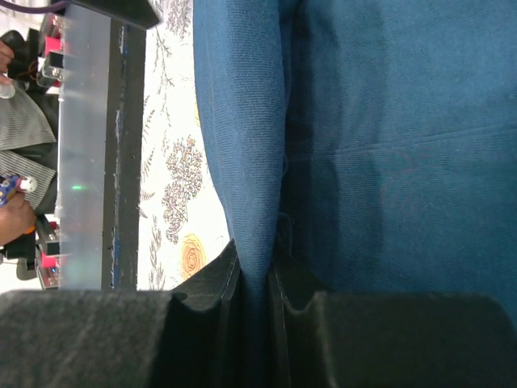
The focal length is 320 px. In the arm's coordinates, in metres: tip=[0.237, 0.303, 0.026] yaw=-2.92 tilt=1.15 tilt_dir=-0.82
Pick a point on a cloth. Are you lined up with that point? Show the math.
Cloth: at (384, 100)
Spot straight below the gripper: (272, 237)
Offset right in the picture ≈ 0.061 m
Offset up in the picture ≈ 0.052 m
Picture right, in the arm's axes = (cos(yaw), sin(yaw)) = (cos(-2.92), sin(-2.92)) = (-0.976, -0.220)
Picture up, in the arm's axes = (-sin(yaw), cos(yaw)) = (0.220, -0.976)
Move = offset right * picture right + offset up * picture up = 0.061 * (-0.976, -0.220) + 0.052 * (0.220, -0.976) = (-0.048, -0.064) m
New position = tip + move = (0.237, 0.303) + (-0.048, -0.064) = (0.189, 0.239) m
Distance to move = sqrt((-0.048)^2 + (-0.064)^2) = 0.080 m
Lined up (within 0.02 m)? 0.080 >= 0.02, so no
